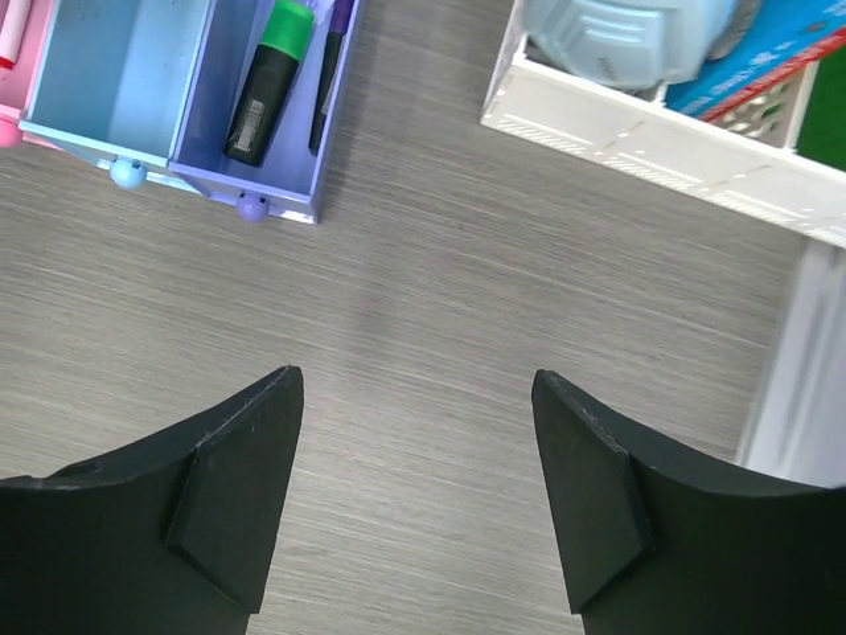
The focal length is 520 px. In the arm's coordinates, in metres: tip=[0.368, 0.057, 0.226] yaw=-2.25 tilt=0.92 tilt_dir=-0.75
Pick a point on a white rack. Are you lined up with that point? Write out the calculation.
White rack: pixel (747, 171)
Going straight down, the gripper lands at: (390, 355)
Gap right in the picture ~ 0.214 m
Gap up in the picture ~ 0.117 m
Picture right, in the arm's axes = (cos(yaw), sin(yaw)) = (cos(-2.25), sin(-2.25)) = (-0.628, -0.778)
Picture up, in the arm's axes = (-sin(yaw), cos(yaw)) = (0.778, -0.628)
Move = gap right * picture right + gap up * picture up = 0.214 * (-0.628, -0.778) + 0.117 * (0.778, -0.628) = (-0.043, -0.240) m
New position = tip + move = (0.368, 0.057) + (-0.043, -0.240) = (0.325, -0.183) m
Distance to move = sqrt((-0.043)**2 + (-0.240)**2) = 0.244 m
Lined up (within 0.02 m)? 0.244 >= 0.02, so no
